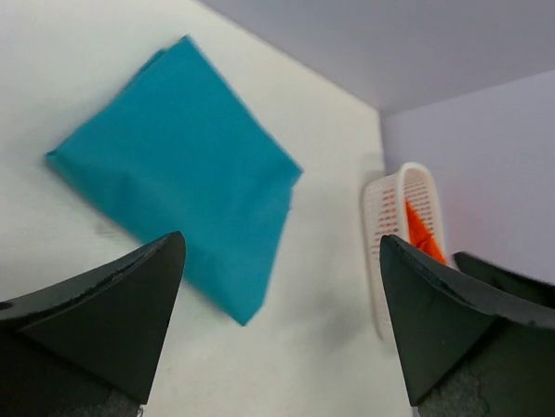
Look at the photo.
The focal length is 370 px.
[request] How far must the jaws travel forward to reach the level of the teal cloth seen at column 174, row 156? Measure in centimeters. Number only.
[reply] 16.4
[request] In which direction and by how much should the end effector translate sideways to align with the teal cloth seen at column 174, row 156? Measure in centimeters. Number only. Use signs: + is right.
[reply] -11.1
